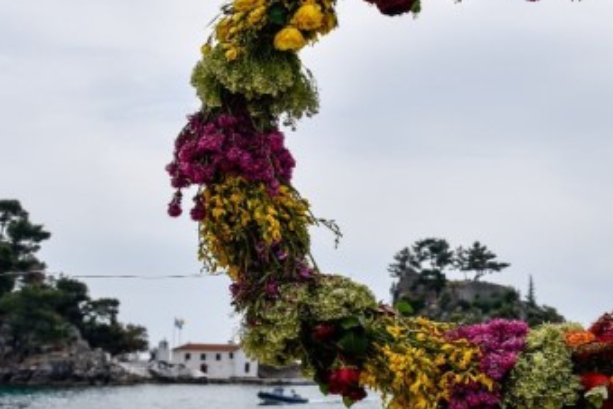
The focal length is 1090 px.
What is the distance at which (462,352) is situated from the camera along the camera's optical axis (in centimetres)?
417

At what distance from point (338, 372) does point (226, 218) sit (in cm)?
76

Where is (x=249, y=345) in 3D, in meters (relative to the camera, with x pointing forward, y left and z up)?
(4.39, 0.23, -0.56)

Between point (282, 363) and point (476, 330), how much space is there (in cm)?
81

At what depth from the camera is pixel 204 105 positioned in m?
4.56

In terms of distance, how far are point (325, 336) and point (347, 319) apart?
11cm

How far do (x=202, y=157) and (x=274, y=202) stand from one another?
1.13ft

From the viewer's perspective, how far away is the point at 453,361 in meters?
4.16

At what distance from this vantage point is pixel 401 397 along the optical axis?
13.6 ft

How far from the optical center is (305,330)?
4.29 m

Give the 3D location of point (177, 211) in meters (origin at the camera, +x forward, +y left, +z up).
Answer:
(4.54, 0.53, -0.03)

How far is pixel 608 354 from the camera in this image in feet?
13.5

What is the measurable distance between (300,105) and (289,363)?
3.55 feet

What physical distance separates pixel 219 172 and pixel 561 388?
1590 millimetres

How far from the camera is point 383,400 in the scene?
412 cm

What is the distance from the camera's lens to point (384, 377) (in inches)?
164

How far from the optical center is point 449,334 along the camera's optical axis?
14.2 ft

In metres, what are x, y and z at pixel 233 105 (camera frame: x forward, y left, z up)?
(4.55, 0.30, 0.41)
